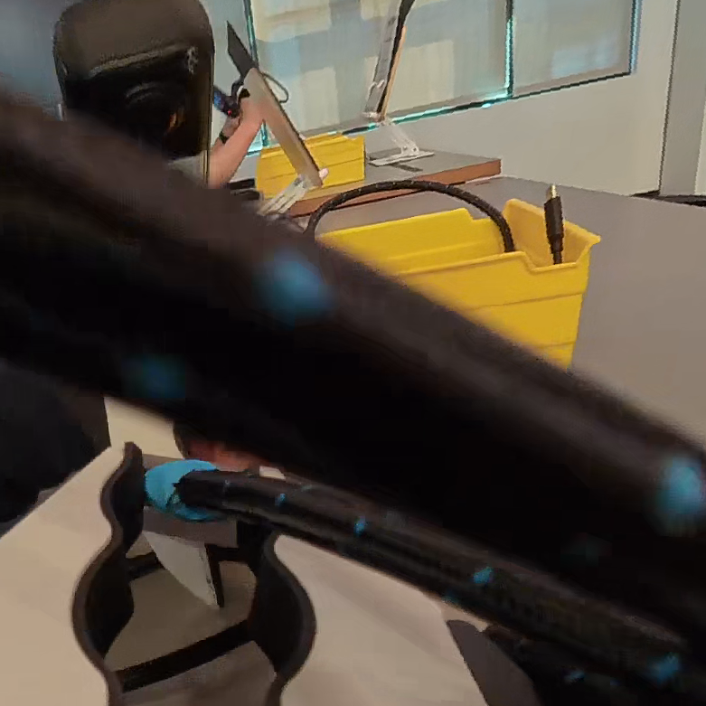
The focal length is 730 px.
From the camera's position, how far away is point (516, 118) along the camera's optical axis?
16.938ft

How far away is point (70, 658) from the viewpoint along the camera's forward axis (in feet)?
0.24

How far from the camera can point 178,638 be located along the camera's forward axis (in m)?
0.28

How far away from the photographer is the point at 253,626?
0.347ft

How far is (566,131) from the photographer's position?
5.24 metres

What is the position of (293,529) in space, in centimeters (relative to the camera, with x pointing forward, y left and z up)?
(9.6, 0.9, -2.4)

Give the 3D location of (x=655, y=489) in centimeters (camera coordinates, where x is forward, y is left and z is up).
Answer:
(4.5, -1.6, -0.8)

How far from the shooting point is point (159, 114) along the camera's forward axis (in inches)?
9.18

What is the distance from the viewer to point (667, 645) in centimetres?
6.8

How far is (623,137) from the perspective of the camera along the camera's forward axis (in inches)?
208.64

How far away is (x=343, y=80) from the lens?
5011 mm
